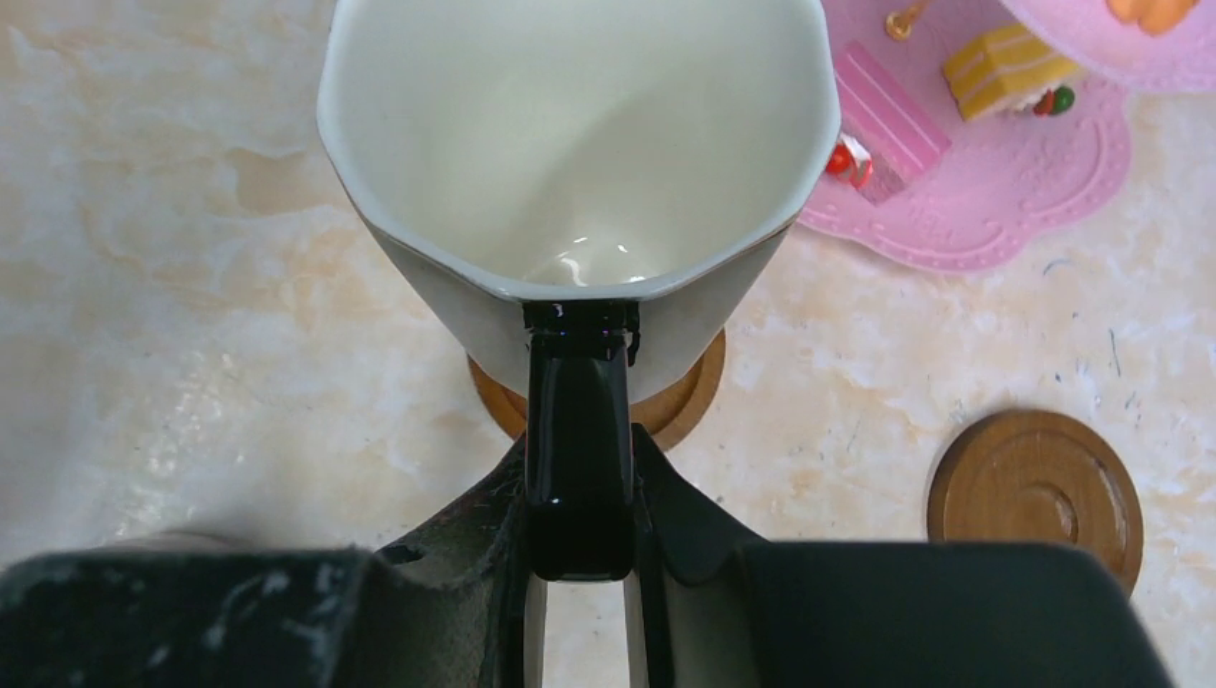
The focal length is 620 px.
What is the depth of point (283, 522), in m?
0.237
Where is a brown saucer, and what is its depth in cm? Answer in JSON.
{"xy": [691, 403], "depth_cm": 26.7}
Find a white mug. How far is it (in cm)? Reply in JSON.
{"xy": [574, 144], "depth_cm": 15.4}
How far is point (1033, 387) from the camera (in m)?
0.306
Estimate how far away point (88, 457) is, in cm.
22.8
